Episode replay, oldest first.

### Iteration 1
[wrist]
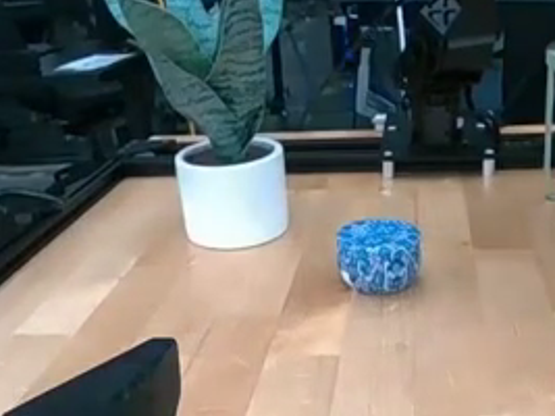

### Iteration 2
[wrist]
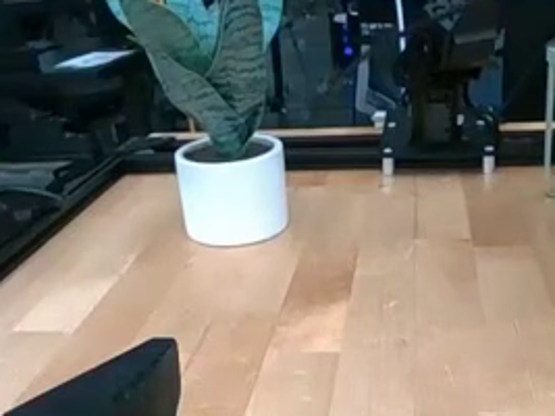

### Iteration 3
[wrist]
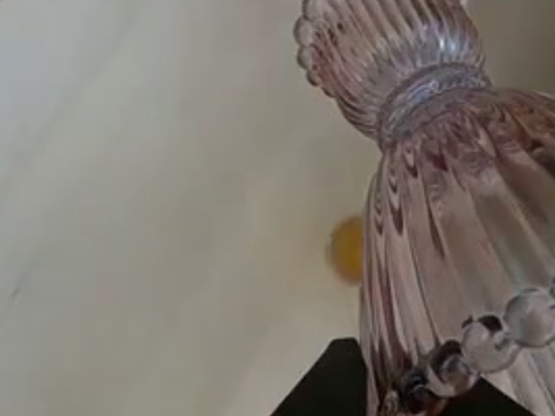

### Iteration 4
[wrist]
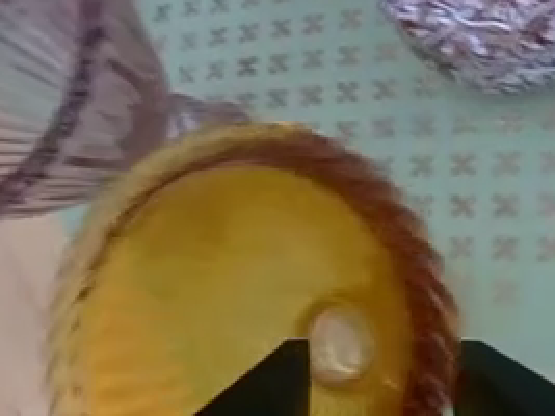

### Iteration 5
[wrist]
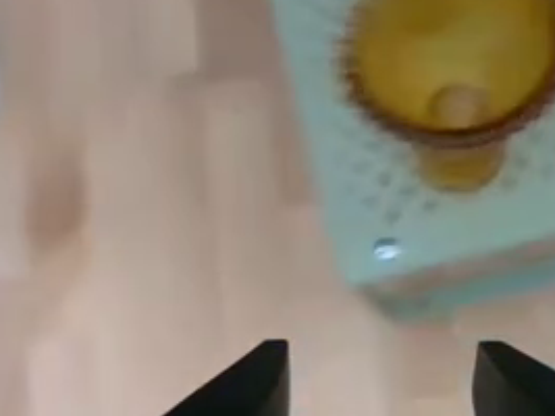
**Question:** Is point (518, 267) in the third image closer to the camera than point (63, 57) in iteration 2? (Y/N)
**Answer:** Y

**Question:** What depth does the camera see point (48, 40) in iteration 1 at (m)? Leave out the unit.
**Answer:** 2.52

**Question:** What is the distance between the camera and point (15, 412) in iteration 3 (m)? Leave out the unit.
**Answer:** 0.30

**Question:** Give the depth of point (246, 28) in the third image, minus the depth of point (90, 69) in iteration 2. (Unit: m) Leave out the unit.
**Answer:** -1.73

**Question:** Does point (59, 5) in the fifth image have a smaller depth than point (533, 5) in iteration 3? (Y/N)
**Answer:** N

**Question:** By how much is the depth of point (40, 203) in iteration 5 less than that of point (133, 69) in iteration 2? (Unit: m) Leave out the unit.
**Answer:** 1.70

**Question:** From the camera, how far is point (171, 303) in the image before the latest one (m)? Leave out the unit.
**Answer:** 0.12

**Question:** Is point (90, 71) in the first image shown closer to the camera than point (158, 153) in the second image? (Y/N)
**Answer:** N

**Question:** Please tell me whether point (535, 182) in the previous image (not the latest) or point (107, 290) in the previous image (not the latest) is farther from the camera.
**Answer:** point (535, 182) in the previous image (not the latest)

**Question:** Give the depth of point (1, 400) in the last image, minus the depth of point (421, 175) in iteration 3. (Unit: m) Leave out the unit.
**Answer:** 0.36

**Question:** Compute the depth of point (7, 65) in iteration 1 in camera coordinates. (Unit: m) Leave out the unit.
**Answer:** 2.16

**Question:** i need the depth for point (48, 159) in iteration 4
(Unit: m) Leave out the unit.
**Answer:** 0.13

